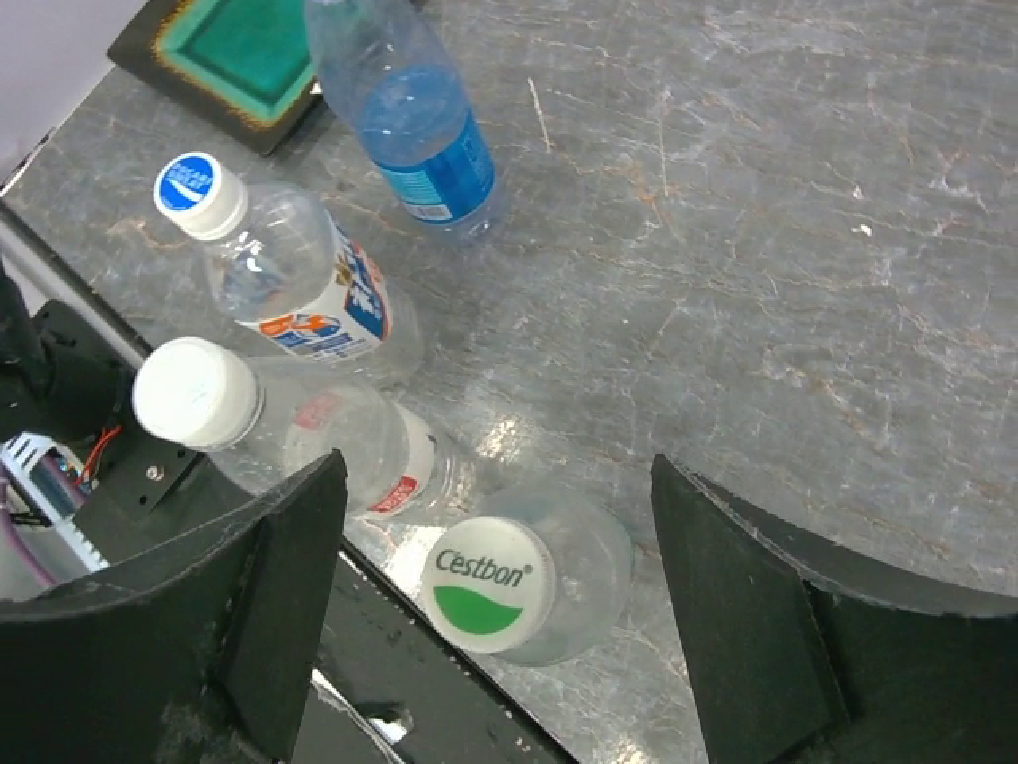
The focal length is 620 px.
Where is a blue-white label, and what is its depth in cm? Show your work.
Position in the image: (439, 190)
Edges: (401, 201), (487, 152)
Size in pixels = sqrt((487 - 401)**2 + (201 - 152)**2) = 99 px
Physical size ~ 5.8 cm
Depth = focal length * physical size / size in pixels = 620 * 5.8 / 99 = 36.3 cm
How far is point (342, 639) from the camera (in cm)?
37.8
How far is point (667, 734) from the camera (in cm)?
33.1
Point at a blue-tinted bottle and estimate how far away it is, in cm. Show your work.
Position in the image: (390, 80)
Edges: (359, 140), (457, 75)
Size in pixels = sqrt((457 - 359)**2 + (140 - 75)**2) = 118 px
Physical size ~ 5.9 cm
Depth = focal length * physical size / size in pixels = 620 * 5.9 / 118 = 31.0 cm
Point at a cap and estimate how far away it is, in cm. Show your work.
Position in the image: (489, 569)
Edges: (488, 518), (488, 653)
Size in pixels = 653 - 518 = 135 px
Physical size ~ 3.1 cm
Depth = focal length * physical size / size in pixels = 620 * 3.1 / 135 = 14.2 cm
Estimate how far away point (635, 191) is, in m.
0.417
